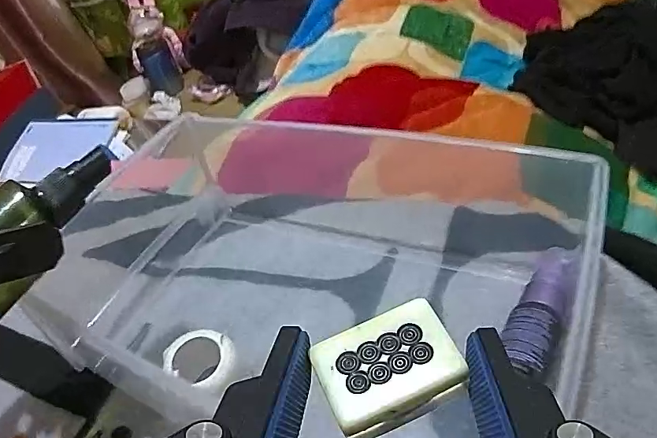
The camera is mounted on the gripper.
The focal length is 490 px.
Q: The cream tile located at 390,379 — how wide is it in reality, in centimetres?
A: Approximately 3.4 cm.
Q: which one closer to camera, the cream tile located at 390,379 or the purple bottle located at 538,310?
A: The cream tile is closer to the camera.
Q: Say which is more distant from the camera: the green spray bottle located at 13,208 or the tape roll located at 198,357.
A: The tape roll.
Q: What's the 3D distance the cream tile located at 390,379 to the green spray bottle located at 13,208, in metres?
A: Straight line: 0.159 m.
